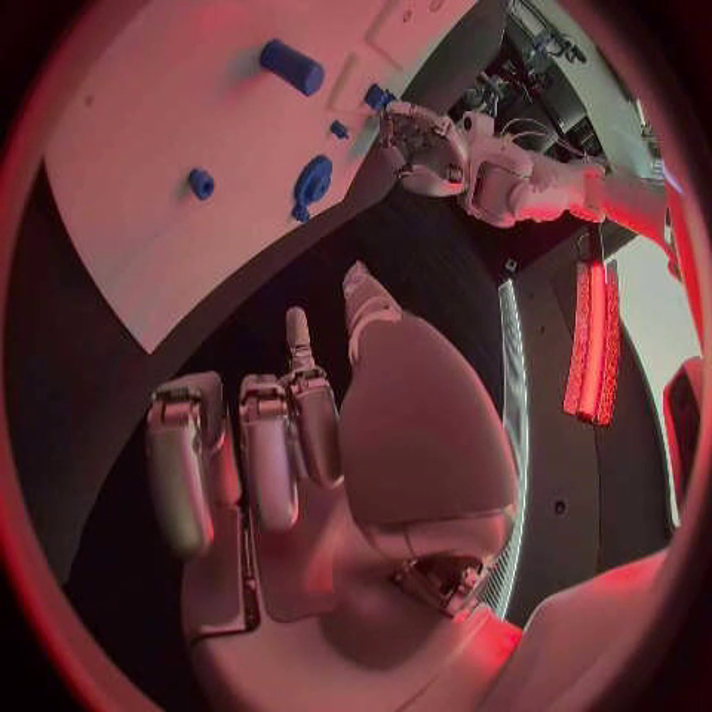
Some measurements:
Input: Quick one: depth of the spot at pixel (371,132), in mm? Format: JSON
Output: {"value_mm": 237}
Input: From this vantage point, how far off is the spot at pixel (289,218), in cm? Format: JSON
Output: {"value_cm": 25.1}
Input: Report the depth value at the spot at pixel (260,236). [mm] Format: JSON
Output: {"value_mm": 217}
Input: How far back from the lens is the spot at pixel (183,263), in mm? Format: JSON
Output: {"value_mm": 125}
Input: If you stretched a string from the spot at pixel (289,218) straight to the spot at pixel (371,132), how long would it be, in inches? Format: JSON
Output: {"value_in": 6.7}
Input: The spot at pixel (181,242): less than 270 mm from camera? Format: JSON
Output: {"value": true}
